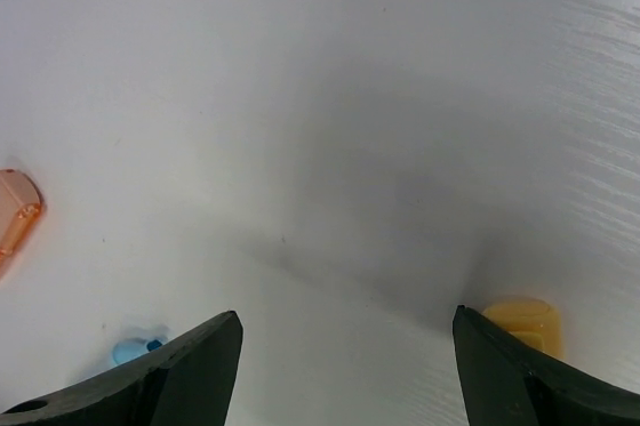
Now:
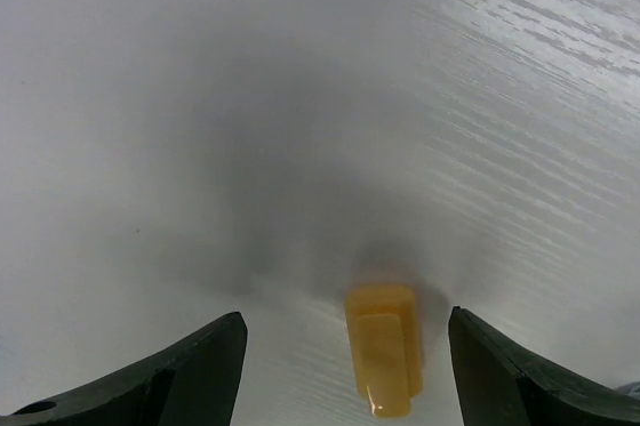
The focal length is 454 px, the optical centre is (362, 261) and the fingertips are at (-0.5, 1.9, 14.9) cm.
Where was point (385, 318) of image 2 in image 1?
[527, 336]
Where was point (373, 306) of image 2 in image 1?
[511, 323]
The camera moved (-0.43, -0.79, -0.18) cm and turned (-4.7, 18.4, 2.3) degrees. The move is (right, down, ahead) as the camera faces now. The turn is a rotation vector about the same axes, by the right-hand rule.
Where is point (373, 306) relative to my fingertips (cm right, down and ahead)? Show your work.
In image 1: (511, 323)
Lens distortion: small
With the camera's turn undone = (511, 323) rotated by (4.7, -18.4, -2.3) degrees = (361, 280)
Parallax in y = 280 - 306 = -26 px
Pixels from centre = 280 - 261 = 19 px
Depth = (focal length * move down - pixels from centre * move ahead) / parallax = (454 * (-0.79) - 19 * (-0.18)) / (-26) = (-358.66 - (-3.42)) / (-26) = -355.24 / (-26) = 13.7 cm
Right of the camera = (x - centre x) * depth / focal length = (373 - 362) * 13.7 / 454 = 0.3 cm
Down from the camera = (y - centre y) * depth / focal length = (306 - 261) * 13.7 / 454 = 1.4 cm
Offset = (right, down, depth) - fingertips = (0.3, 1.4, 13.7) - (-0.5, 1.9, 14.9) = (0.8, -0.5, -1.2) cm
Would closing now pinch that exact spot? maybe
